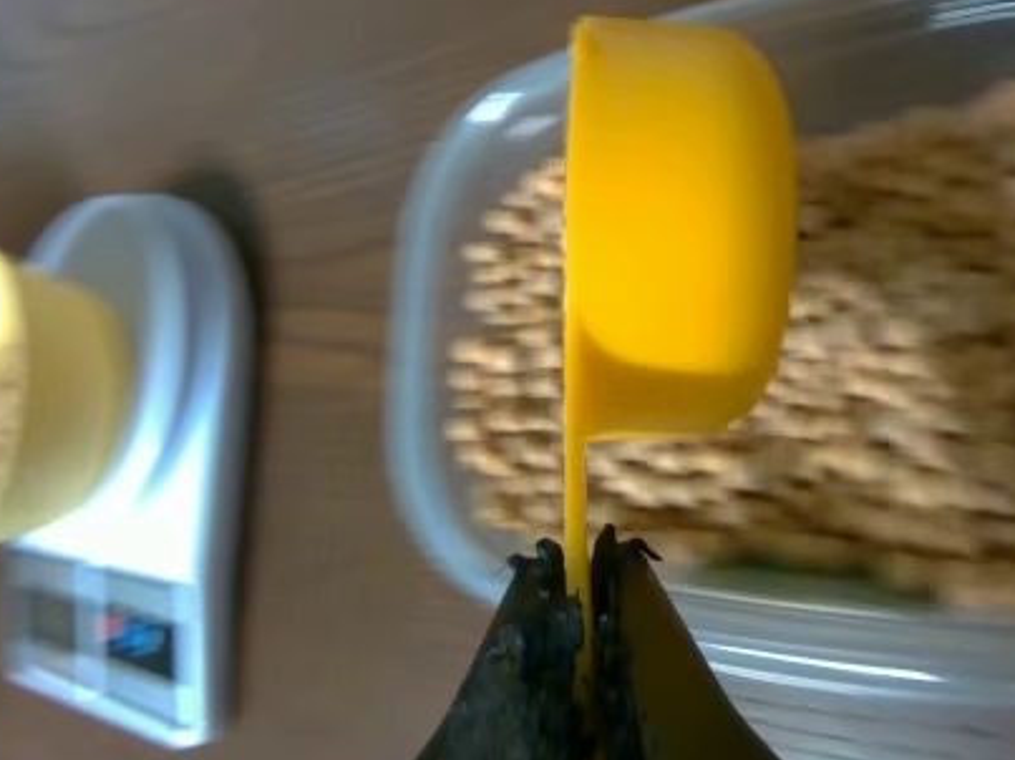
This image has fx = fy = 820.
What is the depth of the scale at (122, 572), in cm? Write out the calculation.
Physical size ≈ 22.1 cm
Edge pixels: (109, 722), (144, 194)
Size in pixels = √((144 - 109)² + (722 - 194)²) = 529 px
Distance = focal length · physical size / size in pixels = 820 · 22.1 / 529 = 34.3 cm
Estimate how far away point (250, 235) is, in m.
0.353
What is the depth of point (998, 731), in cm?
17.2
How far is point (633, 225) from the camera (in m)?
0.095
